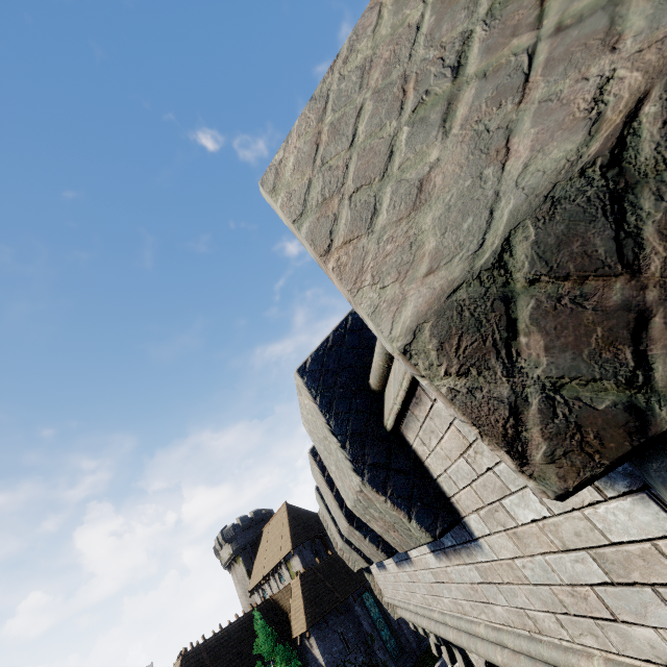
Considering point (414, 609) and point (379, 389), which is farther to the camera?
point (414, 609)

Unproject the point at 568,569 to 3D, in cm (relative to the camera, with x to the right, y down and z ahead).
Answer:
(115, 116, 164)

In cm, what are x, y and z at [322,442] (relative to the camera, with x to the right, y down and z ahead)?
(-11, 112, 342)

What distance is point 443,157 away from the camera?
1.08 metres

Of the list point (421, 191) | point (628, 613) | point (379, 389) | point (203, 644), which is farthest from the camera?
point (203, 644)

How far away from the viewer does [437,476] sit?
8.39 ft

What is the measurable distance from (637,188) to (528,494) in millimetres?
1453

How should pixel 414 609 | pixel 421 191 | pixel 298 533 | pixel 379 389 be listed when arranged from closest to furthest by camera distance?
pixel 421 191 → pixel 379 389 → pixel 414 609 → pixel 298 533

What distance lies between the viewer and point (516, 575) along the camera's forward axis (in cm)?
212

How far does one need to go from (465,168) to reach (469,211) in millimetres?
145

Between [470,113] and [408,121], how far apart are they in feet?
0.74

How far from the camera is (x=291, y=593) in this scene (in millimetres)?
27891

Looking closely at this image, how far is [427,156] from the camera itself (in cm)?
112

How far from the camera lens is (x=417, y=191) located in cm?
112

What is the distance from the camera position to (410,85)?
120 centimetres

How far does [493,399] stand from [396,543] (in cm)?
296

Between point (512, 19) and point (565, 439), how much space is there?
1260mm

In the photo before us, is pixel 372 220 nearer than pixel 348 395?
Yes

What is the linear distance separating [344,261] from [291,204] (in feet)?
1.47

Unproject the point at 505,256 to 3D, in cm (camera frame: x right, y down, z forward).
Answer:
(49, -22, 95)

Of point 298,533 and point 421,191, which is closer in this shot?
point 421,191

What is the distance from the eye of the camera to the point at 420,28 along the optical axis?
121 cm

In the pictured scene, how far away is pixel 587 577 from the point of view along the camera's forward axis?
60.7 inches
